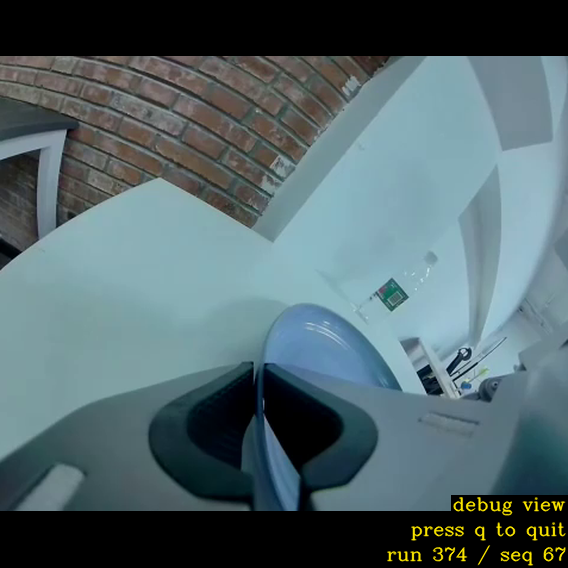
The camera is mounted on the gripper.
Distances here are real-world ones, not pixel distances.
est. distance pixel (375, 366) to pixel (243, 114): 22.9 in.
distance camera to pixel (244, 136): 14.5 in.
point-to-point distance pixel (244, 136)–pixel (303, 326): 18.4 in.
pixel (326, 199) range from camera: 13.4 in.
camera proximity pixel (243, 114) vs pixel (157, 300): Pixel (157, 300).
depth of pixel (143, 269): 4.8 in.
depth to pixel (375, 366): 9.2 in.
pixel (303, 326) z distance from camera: 7.8 in.
